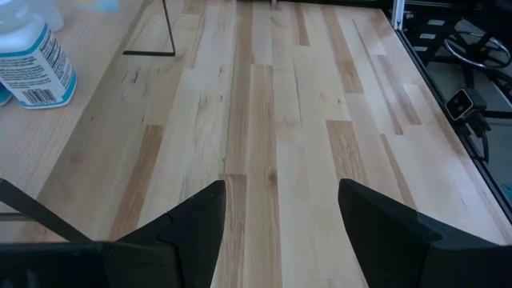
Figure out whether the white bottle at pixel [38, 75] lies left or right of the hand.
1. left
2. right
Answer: 1
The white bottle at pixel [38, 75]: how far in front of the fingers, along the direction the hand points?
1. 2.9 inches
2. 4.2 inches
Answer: 2
